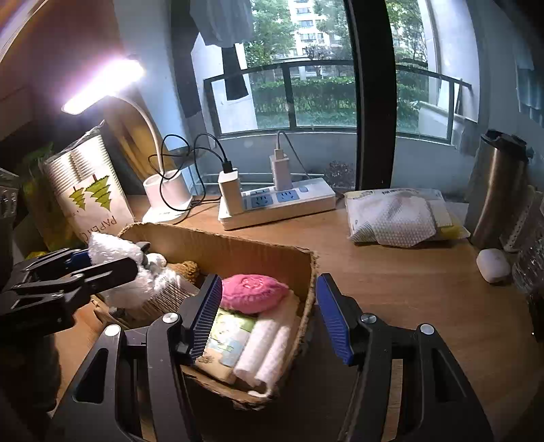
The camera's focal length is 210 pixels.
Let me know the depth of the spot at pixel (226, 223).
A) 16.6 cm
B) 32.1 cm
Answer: B)
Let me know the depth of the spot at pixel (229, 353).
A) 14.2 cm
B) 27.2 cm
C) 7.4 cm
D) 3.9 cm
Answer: A)
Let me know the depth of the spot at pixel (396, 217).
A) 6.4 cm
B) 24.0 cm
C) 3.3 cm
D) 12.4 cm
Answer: B)
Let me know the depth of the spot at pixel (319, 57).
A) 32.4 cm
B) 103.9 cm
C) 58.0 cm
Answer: A)
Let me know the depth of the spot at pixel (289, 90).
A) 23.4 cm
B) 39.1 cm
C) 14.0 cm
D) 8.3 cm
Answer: B)
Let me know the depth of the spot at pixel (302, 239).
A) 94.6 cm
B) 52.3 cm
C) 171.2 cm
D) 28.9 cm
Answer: D)
